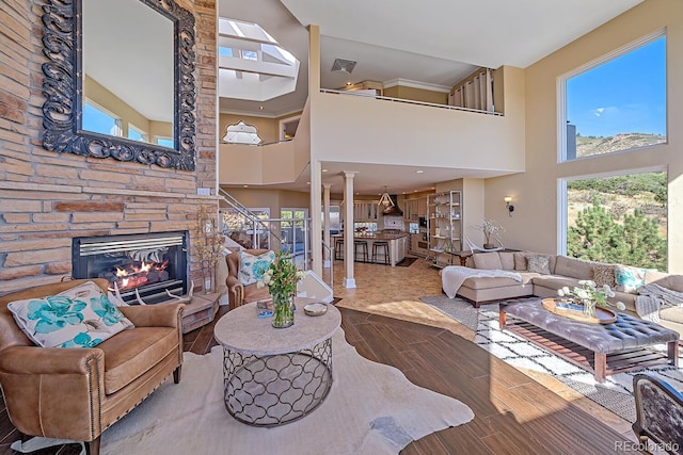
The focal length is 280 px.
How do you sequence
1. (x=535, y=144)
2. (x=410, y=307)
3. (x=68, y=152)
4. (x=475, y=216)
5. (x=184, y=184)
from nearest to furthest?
(x=68, y=152), (x=184, y=184), (x=410, y=307), (x=535, y=144), (x=475, y=216)

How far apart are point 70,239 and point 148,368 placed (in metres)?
1.81

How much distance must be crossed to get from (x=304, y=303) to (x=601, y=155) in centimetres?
566

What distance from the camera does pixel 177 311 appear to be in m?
2.36

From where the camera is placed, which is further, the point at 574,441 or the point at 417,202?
the point at 417,202

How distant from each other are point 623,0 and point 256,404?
7239 mm

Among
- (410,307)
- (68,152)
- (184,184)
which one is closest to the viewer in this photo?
(68,152)

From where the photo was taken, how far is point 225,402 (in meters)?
2.14

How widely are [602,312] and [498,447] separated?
2.36m

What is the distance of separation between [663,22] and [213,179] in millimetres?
6917

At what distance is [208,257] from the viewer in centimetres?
399

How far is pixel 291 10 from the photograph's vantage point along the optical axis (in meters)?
4.63

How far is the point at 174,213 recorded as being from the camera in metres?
3.70

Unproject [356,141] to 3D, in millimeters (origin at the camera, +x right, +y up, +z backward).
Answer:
(289, 1617, -5145)

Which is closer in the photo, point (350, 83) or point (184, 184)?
point (184, 184)

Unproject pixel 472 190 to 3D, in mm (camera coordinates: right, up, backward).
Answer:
(3509, 1003, -7383)

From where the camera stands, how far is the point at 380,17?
4695mm

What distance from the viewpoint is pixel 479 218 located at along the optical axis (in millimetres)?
7422

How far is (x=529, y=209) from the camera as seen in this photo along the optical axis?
6129 millimetres

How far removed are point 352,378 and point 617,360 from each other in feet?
8.78

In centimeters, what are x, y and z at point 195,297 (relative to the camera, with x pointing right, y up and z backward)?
(-202, -97, -381)

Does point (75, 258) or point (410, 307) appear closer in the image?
point (75, 258)

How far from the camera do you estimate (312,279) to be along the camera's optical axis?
15.9 feet
